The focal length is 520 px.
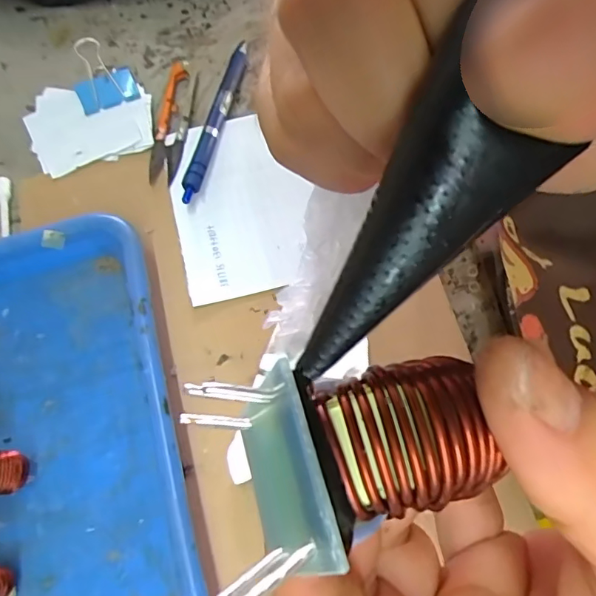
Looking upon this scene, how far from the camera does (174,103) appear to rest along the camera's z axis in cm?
36.4

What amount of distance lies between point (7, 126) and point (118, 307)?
6.73 inches

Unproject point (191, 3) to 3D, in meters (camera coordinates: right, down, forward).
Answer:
(-0.085, -0.235, 0.401)

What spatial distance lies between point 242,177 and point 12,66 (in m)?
0.207

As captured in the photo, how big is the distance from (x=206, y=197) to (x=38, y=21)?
216mm

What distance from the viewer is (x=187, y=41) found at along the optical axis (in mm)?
387

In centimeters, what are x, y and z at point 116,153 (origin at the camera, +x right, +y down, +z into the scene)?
(-12.6, -10.0, 35.3)

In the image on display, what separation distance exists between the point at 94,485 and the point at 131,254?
131 mm

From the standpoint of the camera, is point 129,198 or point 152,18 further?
point 152,18

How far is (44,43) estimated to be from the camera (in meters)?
0.394

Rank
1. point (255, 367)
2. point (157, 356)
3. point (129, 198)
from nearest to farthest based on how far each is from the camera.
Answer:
point (157, 356) → point (255, 367) → point (129, 198)

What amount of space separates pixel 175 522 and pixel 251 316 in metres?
0.120

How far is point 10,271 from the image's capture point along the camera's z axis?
1.046 ft

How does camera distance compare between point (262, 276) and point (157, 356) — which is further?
point (262, 276)

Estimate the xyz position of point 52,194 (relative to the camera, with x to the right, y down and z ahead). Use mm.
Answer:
(-167, -70, 348)

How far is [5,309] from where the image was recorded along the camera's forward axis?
0.321 m

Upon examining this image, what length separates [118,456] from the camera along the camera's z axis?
295 millimetres

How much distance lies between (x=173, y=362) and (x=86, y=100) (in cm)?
19.7

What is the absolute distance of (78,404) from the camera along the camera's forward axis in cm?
30.5

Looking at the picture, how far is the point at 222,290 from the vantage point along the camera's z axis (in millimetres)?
324

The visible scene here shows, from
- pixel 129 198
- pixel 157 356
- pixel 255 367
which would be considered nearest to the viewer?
pixel 157 356

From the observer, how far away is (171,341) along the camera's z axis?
31.7cm
